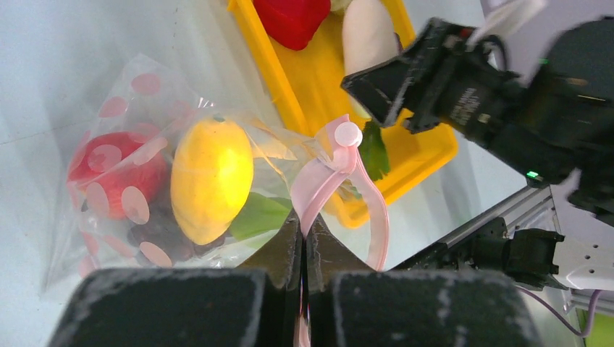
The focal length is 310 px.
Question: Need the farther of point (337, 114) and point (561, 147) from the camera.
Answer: point (337, 114)

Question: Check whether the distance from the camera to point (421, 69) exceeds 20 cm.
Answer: yes

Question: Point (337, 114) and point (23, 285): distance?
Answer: roughly 39.6 cm

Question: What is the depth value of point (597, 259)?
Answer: roughly 40.0 cm

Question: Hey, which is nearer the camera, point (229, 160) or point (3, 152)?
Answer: point (229, 160)

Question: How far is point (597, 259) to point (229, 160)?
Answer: roughly 47.9 cm

